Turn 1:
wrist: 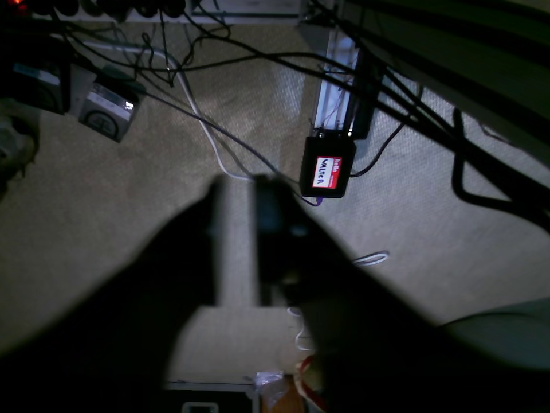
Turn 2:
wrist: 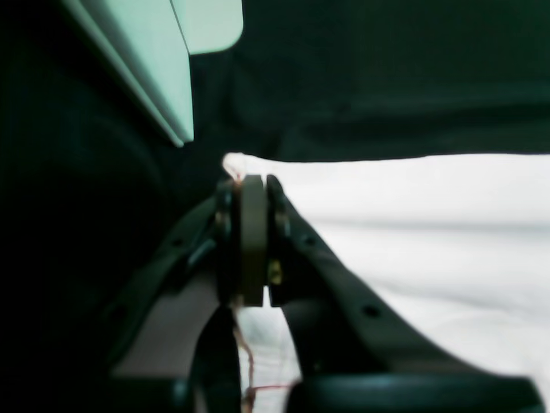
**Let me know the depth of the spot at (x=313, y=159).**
0.299 m

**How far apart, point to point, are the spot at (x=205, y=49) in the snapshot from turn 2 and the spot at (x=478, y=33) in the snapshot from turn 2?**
0.272 m

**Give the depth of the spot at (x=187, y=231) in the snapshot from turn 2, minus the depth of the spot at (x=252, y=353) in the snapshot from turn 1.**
-1.162 m

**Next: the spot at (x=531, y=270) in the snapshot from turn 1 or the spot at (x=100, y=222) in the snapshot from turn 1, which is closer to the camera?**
The spot at (x=100, y=222) in the snapshot from turn 1

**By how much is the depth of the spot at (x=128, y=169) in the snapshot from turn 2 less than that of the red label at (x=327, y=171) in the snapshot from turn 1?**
0.451 m

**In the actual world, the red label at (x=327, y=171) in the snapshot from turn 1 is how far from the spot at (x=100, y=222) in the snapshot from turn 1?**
0.646 m

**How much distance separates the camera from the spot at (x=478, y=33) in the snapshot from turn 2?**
0.321 m

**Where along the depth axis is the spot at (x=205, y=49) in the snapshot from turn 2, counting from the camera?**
0.332 m

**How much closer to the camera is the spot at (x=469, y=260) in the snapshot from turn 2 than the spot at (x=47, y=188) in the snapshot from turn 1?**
0.546 m

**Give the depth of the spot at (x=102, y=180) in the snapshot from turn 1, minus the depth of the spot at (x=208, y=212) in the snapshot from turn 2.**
0.677 m

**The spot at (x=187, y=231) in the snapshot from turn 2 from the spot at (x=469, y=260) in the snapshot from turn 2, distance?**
0.222 m

